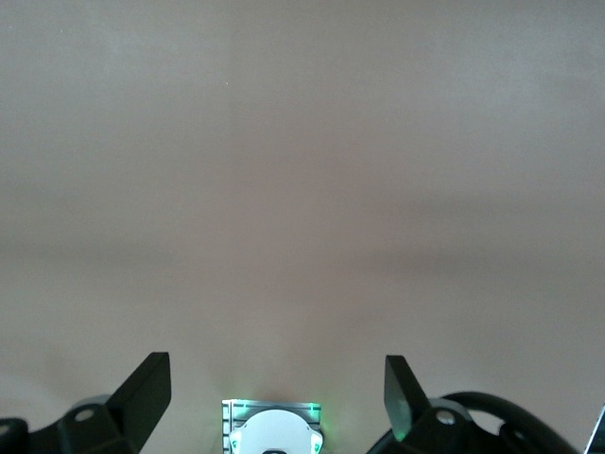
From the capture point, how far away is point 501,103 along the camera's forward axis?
21.55 inches

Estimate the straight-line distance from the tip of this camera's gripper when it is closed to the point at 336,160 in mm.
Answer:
445

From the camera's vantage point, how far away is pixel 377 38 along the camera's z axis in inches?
20.37

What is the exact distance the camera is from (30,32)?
511mm

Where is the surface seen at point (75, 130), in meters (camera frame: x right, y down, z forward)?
(-0.350, -0.150, 0.553)

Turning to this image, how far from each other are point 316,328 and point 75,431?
1.937 ft

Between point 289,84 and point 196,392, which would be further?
point 196,392

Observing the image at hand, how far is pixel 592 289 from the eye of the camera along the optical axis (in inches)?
25.53

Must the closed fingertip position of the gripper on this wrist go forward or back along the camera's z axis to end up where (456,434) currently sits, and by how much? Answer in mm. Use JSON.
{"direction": "back", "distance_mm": 66}

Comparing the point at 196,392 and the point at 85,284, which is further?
the point at 196,392

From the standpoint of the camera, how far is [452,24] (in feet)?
1.684

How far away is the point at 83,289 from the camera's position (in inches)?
25.17

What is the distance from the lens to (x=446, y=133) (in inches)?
22.08

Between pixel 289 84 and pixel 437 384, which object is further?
pixel 437 384

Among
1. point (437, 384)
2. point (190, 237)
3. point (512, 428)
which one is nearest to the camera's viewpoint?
point (512, 428)

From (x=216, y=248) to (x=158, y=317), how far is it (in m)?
0.177

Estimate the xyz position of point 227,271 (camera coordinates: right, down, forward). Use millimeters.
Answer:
(-134, 75, 630)

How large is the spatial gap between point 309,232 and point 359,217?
8.6 cm

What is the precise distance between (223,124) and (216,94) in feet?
0.145

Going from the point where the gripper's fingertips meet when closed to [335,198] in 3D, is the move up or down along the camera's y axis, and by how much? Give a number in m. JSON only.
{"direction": "up", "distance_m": 0.109}

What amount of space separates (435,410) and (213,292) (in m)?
0.577

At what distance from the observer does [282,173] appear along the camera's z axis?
0.577 metres

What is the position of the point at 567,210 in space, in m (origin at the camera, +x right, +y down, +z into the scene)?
(0.436, -0.030, 0.602)

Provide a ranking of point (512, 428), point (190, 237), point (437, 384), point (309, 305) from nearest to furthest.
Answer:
1. point (512, 428)
2. point (190, 237)
3. point (309, 305)
4. point (437, 384)

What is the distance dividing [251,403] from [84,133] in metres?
0.569

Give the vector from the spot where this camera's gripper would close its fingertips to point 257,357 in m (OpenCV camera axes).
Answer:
(-0.078, 0.182, 0.523)

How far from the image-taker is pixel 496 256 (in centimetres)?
62.6
